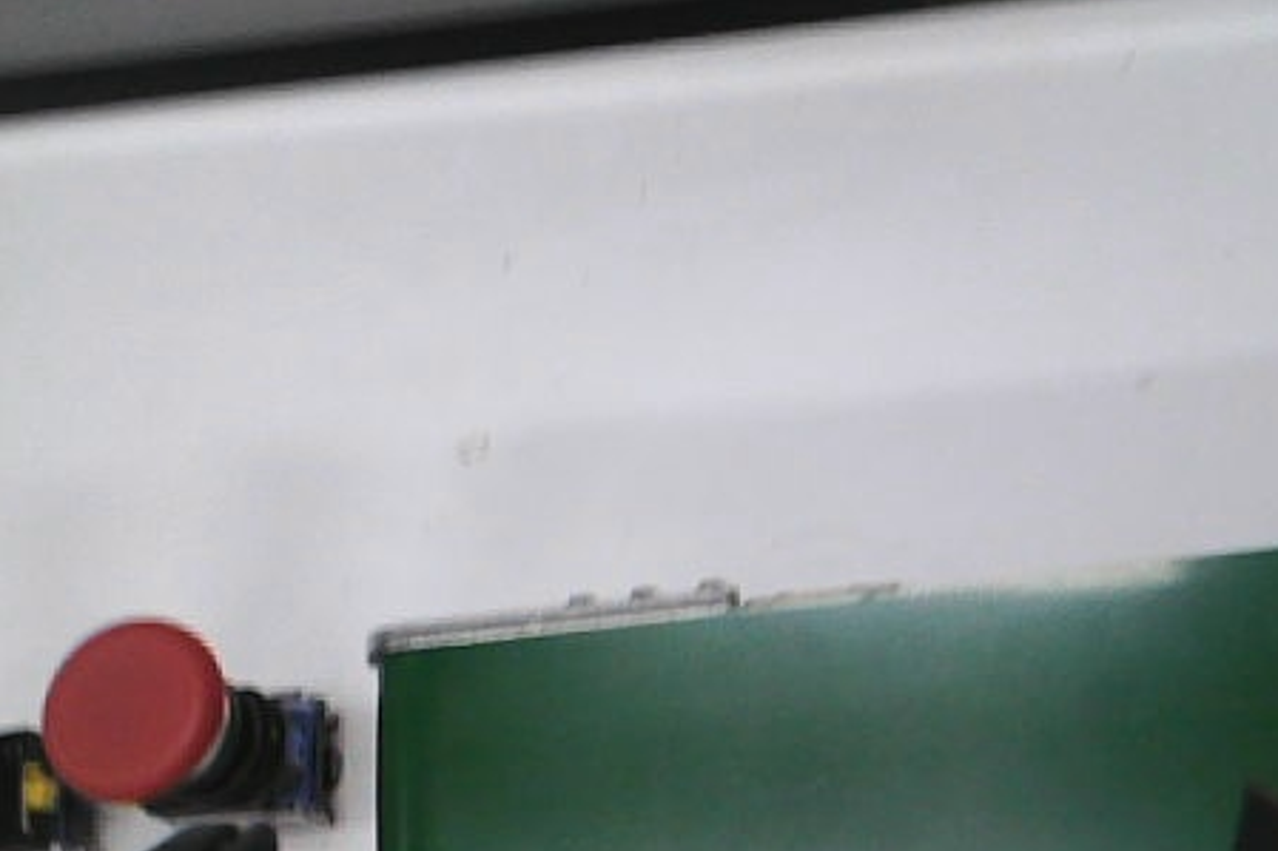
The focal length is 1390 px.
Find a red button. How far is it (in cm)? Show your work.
Location: (132, 721)
Opposite edges: (65, 779), (200, 645)
Size in the image = sqrt((200 - 65)^2 + (779 - 645)^2) = 190 px
Physical size ≈ 3.7 cm
Distance = focal length * physical size / size in the image = 1390 * 3.7 / 190 = 27.1 cm
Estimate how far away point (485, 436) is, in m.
0.38
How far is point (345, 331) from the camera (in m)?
0.39
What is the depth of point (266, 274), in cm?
40.1
